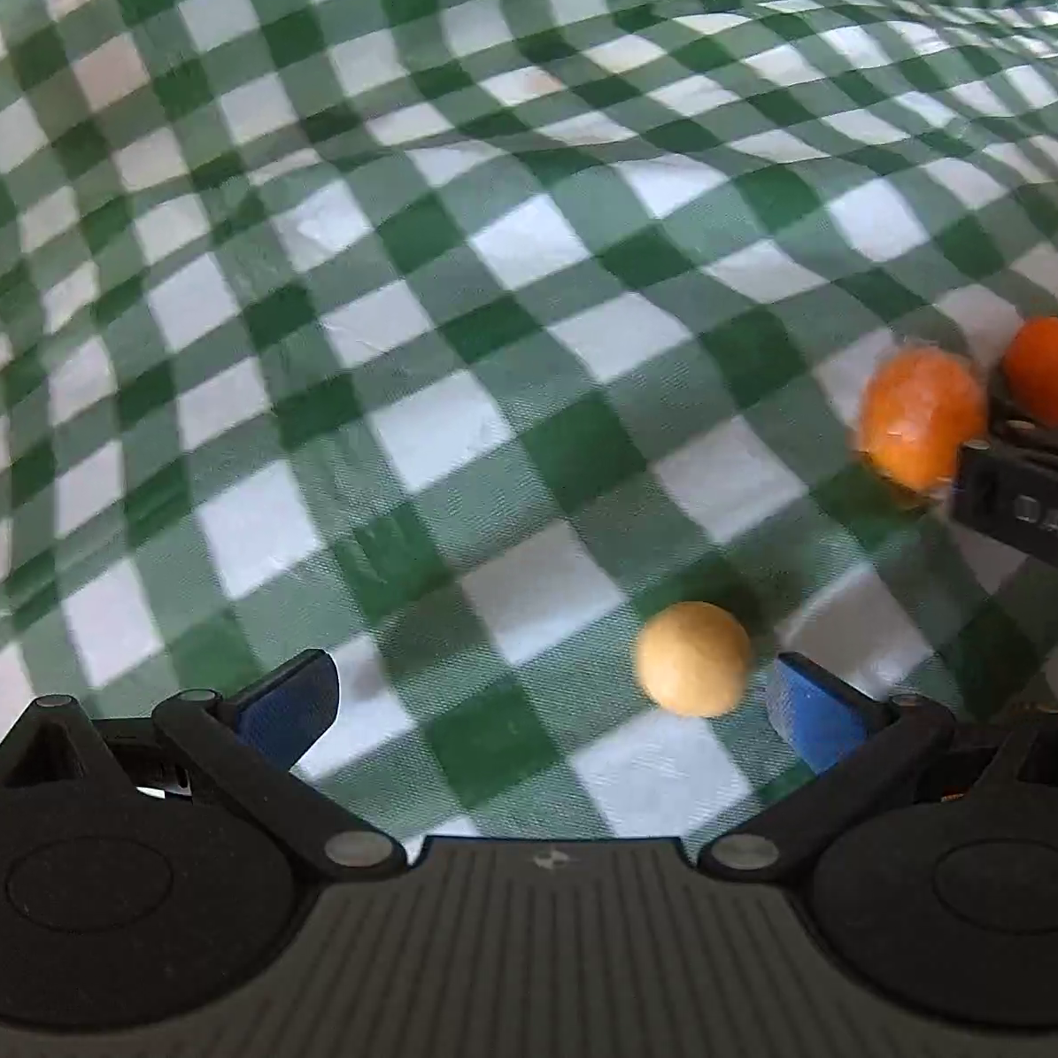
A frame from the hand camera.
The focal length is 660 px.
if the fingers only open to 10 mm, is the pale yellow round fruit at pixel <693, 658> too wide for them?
yes
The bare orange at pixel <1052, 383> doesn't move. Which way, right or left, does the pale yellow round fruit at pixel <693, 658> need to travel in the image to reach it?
right
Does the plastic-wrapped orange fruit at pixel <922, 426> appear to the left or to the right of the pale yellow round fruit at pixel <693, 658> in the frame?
right
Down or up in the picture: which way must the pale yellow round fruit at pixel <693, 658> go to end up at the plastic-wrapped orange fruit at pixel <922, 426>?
up
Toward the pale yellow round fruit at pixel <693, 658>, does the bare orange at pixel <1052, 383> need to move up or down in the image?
down
